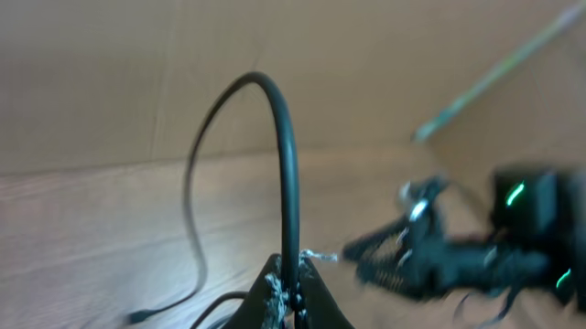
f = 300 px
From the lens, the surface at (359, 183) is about 80.9 centimetres away.
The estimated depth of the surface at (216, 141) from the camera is 62.3 centimetres.
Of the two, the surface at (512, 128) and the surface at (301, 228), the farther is the surface at (512, 128).
